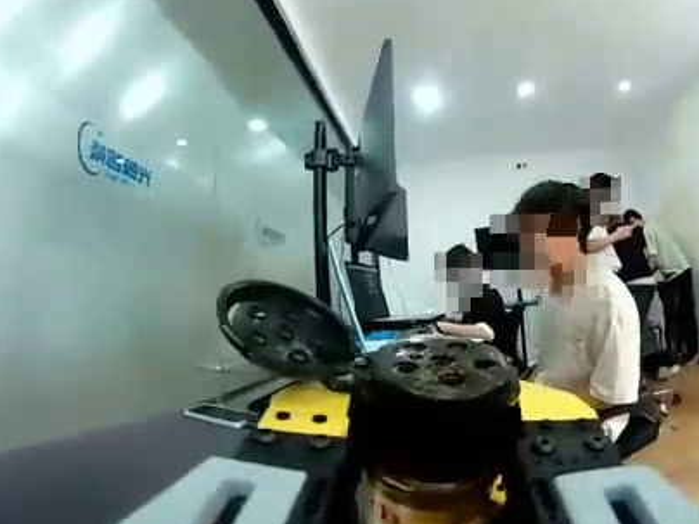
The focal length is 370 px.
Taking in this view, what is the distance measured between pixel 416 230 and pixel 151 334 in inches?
116.30

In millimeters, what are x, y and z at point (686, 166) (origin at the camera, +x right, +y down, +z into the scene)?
(2734, -736, 1977)

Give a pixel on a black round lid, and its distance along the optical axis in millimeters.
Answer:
[288, 329], 102 millimeters

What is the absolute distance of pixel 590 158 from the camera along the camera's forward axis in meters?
2.906

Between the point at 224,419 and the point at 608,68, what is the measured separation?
286.6cm

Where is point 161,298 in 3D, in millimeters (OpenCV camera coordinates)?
(-473, 98, 826)

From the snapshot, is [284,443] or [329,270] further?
[329,270]

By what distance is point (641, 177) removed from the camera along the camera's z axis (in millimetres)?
2596

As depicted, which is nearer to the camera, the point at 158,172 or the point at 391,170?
the point at 391,170

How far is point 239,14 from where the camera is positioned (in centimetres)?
114.1

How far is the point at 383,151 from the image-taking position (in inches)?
27.18

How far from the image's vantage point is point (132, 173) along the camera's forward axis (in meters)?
0.727

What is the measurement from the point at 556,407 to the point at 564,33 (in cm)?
235.6

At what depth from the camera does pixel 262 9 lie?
132.3cm

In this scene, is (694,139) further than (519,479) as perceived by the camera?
Yes

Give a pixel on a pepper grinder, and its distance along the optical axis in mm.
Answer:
[433,424], 72 mm

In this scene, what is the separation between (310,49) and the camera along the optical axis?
183.8 cm

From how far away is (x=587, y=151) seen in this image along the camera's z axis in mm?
2925

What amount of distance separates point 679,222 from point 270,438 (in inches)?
138.33

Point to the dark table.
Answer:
[45, 493]

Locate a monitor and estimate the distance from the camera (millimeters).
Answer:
(379, 156), 714 millimeters
